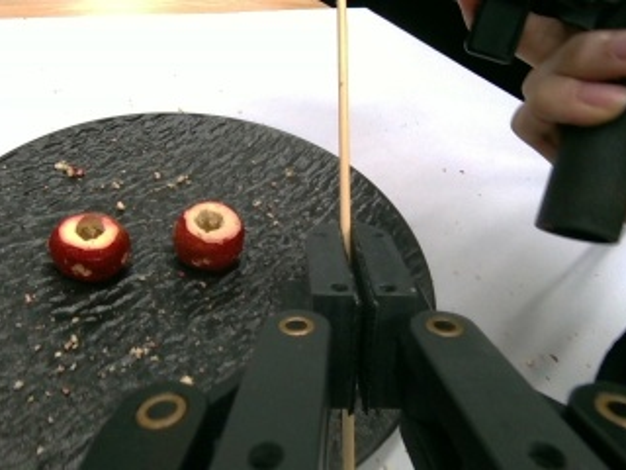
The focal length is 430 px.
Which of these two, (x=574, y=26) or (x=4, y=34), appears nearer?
(x=574, y=26)

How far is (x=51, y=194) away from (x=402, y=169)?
0.22 m

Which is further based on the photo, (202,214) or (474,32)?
(202,214)

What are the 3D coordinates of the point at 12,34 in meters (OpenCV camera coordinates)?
(-0.228, -0.153, 0.314)

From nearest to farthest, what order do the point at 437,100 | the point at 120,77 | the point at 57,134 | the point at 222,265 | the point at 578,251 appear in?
the point at 222,265, the point at 57,134, the point at 578,251, the point at 120,77, the point at 437,100

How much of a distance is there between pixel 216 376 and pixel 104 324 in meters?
0.05

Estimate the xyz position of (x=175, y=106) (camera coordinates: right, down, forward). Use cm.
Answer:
(-9.6, -9.0, 29.4)

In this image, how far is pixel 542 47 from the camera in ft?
0.51

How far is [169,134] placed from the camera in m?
0.24

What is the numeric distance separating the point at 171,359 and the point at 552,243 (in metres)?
0.25

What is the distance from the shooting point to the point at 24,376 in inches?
5.28

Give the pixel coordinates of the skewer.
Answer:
(341, 118)

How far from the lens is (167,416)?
0.181 feet

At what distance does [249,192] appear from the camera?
231 mm

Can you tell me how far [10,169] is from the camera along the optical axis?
188 millimetres

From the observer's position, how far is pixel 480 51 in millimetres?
156

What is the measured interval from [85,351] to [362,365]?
11.5 cm

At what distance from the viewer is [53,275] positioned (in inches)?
6.57
